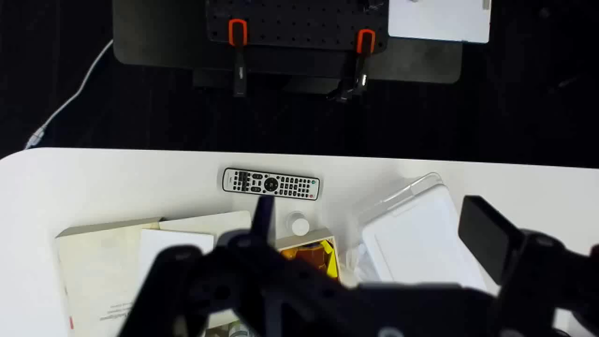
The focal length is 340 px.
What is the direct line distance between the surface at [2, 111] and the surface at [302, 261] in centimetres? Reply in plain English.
The estimated distance from the surface at [302, 261] to the surface at [2, 111] is 164.6 centimeters.
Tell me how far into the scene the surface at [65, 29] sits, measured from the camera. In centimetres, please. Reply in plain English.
The range from the camera to the surface at [65, 29] is 128.9 centimeters.
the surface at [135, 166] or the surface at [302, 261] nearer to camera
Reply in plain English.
The surface at [135, 166] and the surface at [302, 261] differ in depth, and the closer of them is the surface at [302, 261].
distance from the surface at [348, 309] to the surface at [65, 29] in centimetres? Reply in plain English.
The distance separating the surface at [348, 309] and the surface at [65, 29] is roughly 161.0 centimeters.
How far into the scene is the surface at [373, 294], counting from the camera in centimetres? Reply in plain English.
In this image, the depth of the surface at [373, 294] is roughly 9.0 centimeters.
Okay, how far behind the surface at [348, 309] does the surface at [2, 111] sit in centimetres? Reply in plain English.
Relative to the surface at [348, 309], the surface at [2, 111] is further back by 120.3 centimeters.
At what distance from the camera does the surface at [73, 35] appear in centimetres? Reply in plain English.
The depth of the surface at [73, 35] is 129.5 centimeters.
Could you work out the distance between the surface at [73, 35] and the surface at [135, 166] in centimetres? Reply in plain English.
From the surface at [73, 35] to the surface at [135, 166] it is 94.3 centimeters.
